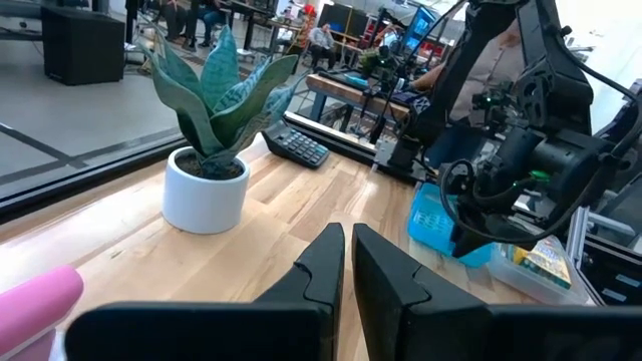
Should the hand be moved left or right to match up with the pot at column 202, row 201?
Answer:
left
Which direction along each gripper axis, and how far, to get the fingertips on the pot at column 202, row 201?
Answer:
left by 15.0 cm, down by 9.1 cm, forward by 24.7 cm
